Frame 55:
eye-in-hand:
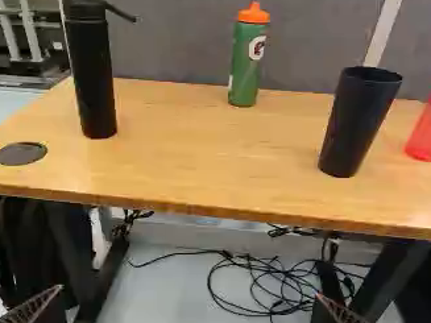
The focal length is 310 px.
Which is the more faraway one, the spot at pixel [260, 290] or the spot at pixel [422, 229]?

spot at pixel [260, 290]

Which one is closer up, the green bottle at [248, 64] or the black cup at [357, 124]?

black cup

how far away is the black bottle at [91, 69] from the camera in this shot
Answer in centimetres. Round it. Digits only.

58

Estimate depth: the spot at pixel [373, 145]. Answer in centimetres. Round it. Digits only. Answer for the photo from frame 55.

71

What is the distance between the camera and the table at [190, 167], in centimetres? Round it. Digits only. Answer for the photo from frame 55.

57

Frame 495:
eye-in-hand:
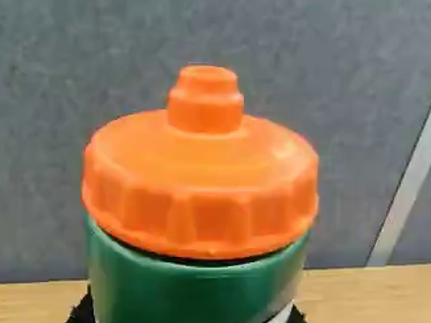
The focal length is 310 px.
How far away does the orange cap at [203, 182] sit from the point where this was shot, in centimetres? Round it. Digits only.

7

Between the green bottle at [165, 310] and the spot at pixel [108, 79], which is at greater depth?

spot at pixel [108, 79]

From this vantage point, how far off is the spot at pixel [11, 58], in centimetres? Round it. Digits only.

37

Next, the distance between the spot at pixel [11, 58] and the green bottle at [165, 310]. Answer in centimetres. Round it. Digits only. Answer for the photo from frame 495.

40

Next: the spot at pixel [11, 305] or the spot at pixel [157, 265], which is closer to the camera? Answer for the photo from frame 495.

spot at pixel [157, 265]

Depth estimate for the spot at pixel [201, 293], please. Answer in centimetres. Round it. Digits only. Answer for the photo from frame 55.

115

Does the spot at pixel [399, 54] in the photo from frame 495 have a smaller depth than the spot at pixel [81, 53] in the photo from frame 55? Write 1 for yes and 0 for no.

1

